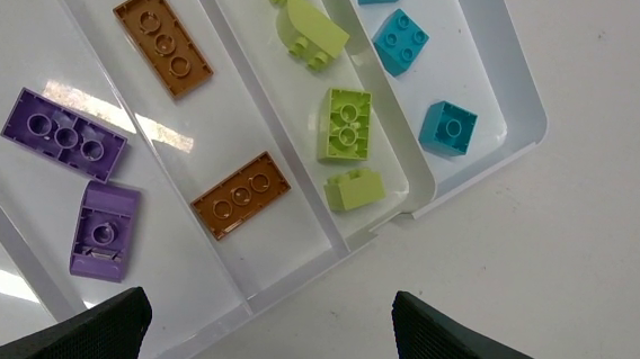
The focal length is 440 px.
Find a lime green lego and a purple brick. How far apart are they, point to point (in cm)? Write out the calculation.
Lime green lego: pixel (311, 36), depth ~ 28.5 cm
Purple brick: pixel (43, 126), depth ~ 26.2 cm
Difference in the image plane ~ 17.4 cm
Depth difference = 28.5 - 26.2 = 2.3 cm
Distance = sqrt(difference in the image plane**2 + depth difference**2) = sqrt(17.4**2 + 2.3**2) = 17.6 cm
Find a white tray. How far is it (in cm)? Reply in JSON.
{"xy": [8, 30], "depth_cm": 26.9}
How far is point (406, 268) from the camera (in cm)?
36.0
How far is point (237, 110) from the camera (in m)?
0.308
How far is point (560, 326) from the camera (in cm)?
40.7
